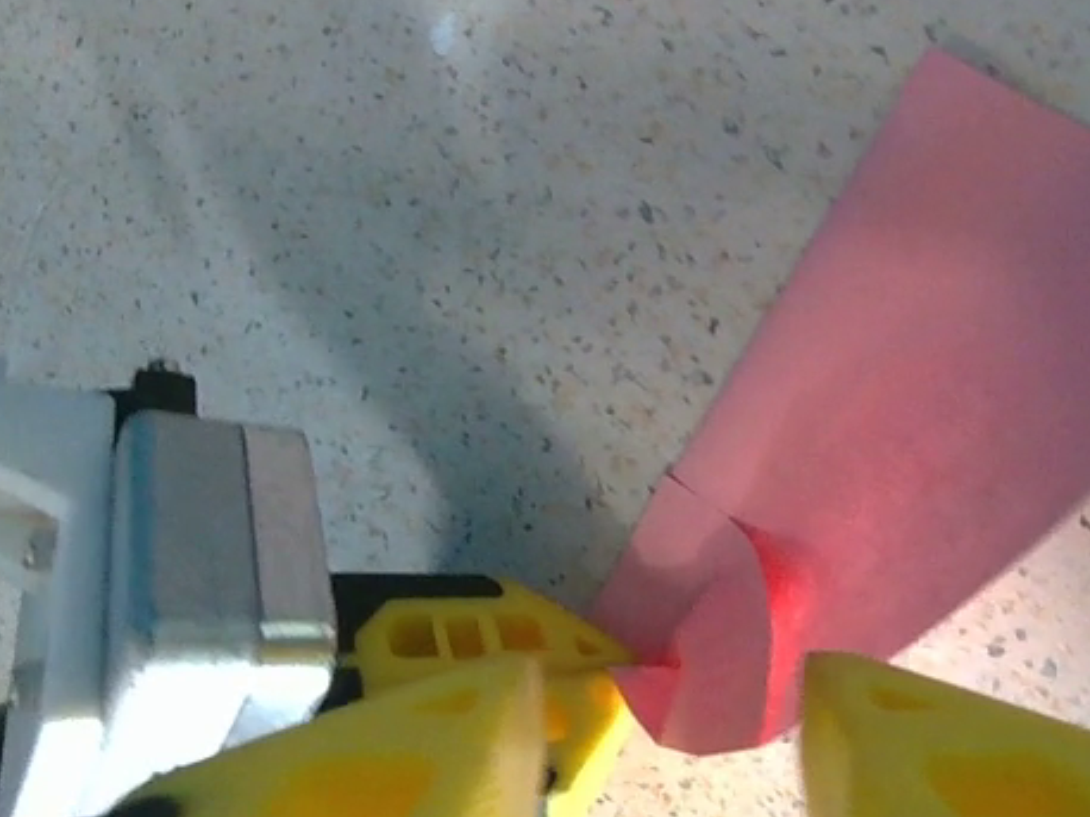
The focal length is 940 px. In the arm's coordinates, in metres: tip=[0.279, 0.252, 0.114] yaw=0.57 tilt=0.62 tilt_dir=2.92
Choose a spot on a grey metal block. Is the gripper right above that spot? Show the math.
Grey metal block: at (213, 546)
Spot straight below the gripper: (903, 507)
Gap right in the image ≈ -0.059 m
Gap up in the image ≈ 0.012 m, after correcting for the viewing angle (in raw pixels, the point is below the landing spot)
Image right, in the arm's axes = (cos(yaw), sin(yaw)) = (cos(0.57), sin(0.57)) = (0.842, 0.540)
Image up, in the arm's axes = (-sin(yaw), cos(yaw)) = (-0.540, 0.842)
Move = gap right × image right + gap up × image up = -0.059 × (0.842, 0.540) + 0.012 × (-0.540, 0.842) = (-0.056, -0.022) m
Target = tip + move = (0.279, 0.252) + (-0.056, -0.022) = (0.223, 0.230) m
Distance to move = √((-0.056)² + (-0.022)²) = 0.060 m
Lined up (within 0.02 m)? 0.060 ≥ 0.02, so no
